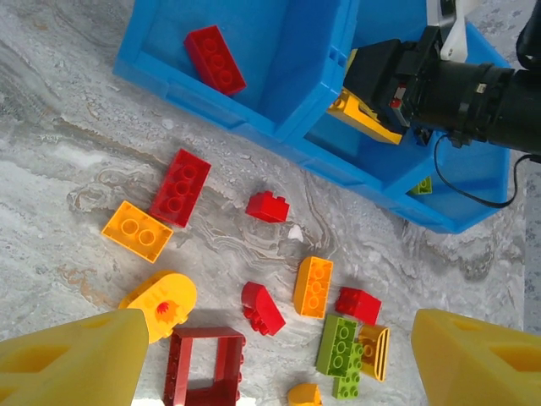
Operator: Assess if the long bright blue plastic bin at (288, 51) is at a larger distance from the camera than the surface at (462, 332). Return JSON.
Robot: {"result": true}
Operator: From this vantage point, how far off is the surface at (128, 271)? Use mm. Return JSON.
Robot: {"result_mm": 284}
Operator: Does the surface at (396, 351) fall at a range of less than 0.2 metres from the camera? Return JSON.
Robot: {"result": false}
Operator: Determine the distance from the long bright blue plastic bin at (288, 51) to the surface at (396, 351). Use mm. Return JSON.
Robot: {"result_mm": 407}
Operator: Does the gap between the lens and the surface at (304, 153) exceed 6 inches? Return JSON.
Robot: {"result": true}
